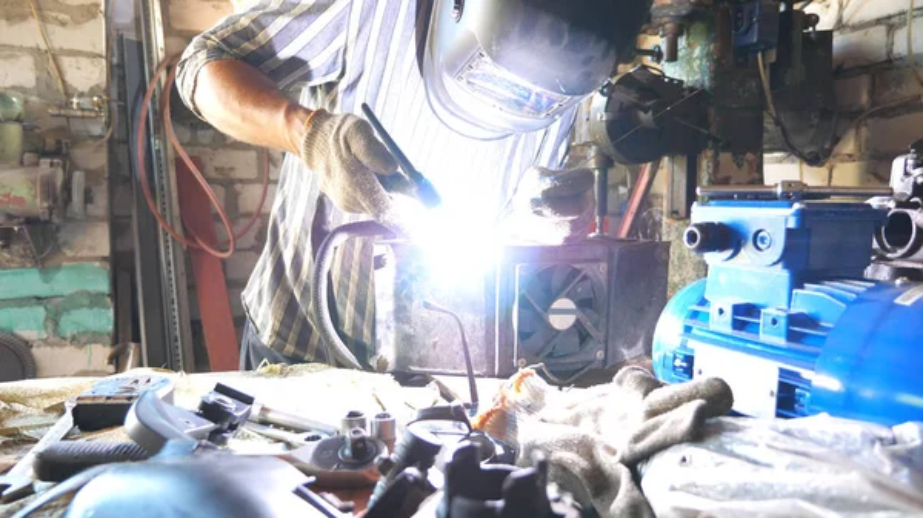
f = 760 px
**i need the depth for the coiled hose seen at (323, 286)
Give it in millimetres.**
Approximately 1217mm.

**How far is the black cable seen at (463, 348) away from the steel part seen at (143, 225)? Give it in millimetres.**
~1940mm

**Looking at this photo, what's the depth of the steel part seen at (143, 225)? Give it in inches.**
Roughly 106.2in from the viewpoint.

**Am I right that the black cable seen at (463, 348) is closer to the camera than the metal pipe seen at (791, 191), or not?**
no

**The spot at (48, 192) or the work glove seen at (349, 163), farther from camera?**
The spot at (48, 192), it's more distant.

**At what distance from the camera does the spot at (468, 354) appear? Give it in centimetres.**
It's roughly 112.4cm from the lens.

